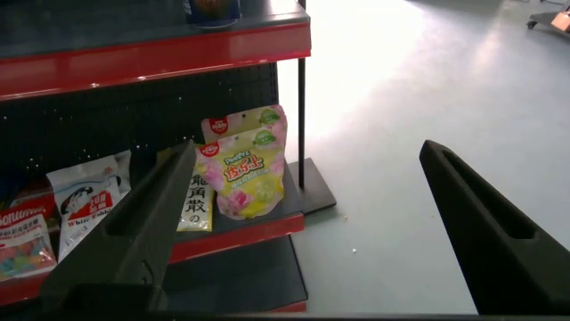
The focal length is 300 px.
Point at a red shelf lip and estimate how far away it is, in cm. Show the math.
Location: (66, 71)
Endpoints: (152, 41), (157, 78)
Size in pixels = √((157 − 152)² + (78 − 41)²) = 37 px
True size ≈ 4.0 cm
Depth = focal length × true size / size in pixels = 300 × 4.0 / 37 = 32.4 cm
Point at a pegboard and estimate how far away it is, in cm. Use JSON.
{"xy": [64, 129], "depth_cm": 72.4}
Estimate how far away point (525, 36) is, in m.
2.39
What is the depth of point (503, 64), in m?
2.14
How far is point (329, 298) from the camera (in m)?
1.11
